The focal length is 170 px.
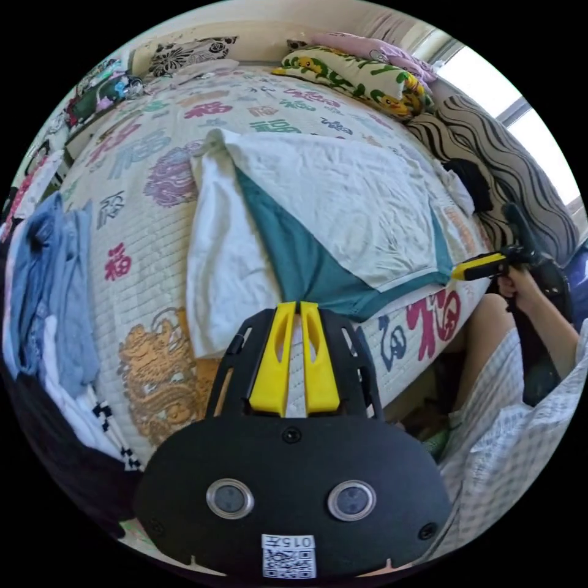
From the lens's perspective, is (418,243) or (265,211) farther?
(418,243)

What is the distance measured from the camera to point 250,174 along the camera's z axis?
0.213m

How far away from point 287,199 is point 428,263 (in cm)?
27.4

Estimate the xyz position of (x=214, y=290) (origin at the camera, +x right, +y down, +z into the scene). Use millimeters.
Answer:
(-85, -10, 168)

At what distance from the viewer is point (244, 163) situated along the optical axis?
0.717 feet

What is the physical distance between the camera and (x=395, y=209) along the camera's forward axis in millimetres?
269

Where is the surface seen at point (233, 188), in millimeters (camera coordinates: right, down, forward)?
(-89, -157, 204)

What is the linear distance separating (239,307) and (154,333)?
4.20 inches

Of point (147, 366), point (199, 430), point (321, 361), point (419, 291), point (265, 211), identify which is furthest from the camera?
point (419, 291)

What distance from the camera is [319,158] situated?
0.822 ft

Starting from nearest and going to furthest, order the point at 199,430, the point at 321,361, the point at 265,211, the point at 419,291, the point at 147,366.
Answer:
the point at 199,430 < the point at 321,361 < the point at 147,366 < the point at 265,211 < the point at 419,291

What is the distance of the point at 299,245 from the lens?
20.2cm

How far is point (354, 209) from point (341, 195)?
33 mm

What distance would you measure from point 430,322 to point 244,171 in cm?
38.9

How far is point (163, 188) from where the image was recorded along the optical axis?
0.591 ft

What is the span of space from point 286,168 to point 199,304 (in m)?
0.239

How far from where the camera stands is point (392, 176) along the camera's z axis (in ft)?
0.971

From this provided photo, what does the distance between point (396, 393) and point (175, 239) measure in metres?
0.375

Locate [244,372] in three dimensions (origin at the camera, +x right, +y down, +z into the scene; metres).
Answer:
(-0.024, 0.033, 0.072)

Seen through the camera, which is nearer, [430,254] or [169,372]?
[169,372]

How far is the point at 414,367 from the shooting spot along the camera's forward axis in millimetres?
227

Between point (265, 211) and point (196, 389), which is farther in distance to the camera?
point (265, 211)

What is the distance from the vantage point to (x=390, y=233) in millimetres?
251
